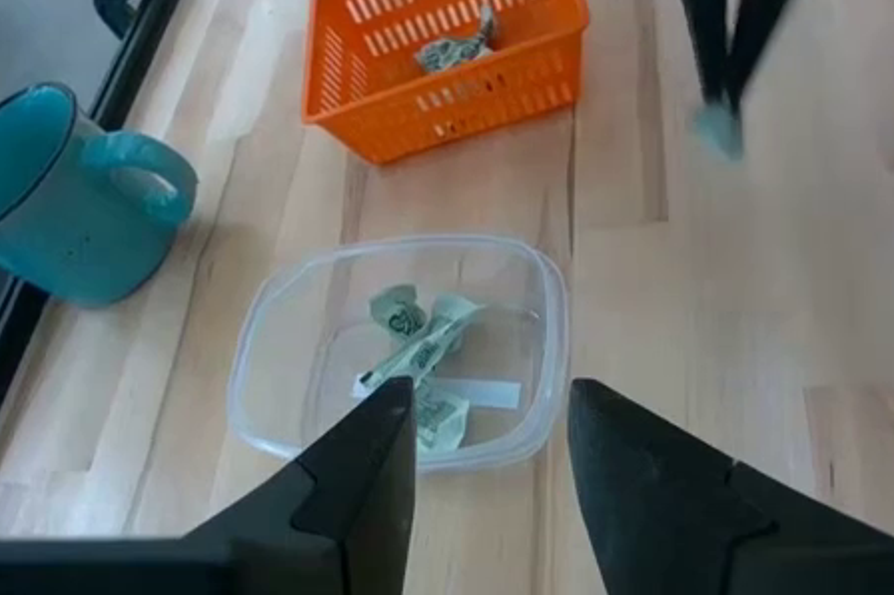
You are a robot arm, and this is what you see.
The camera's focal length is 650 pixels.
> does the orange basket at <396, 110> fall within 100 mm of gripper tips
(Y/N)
N
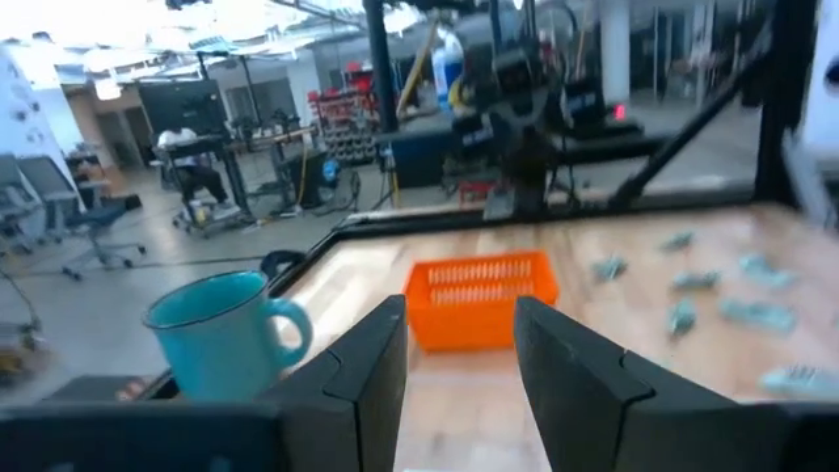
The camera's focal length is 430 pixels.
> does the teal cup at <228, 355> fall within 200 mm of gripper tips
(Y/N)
N
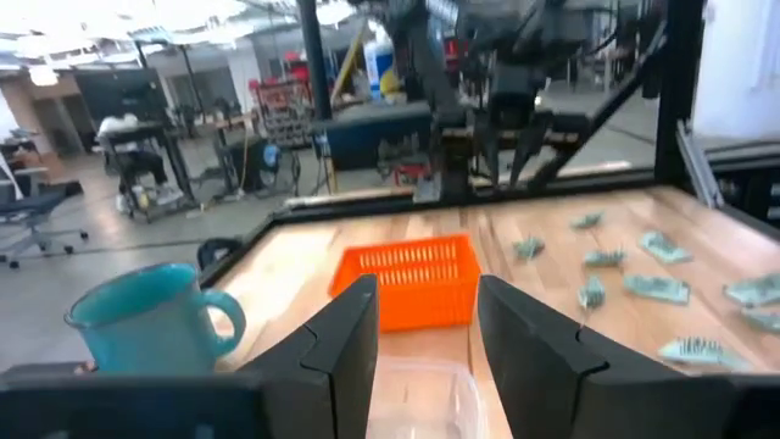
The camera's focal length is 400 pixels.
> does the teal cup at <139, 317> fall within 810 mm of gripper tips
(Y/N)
Y
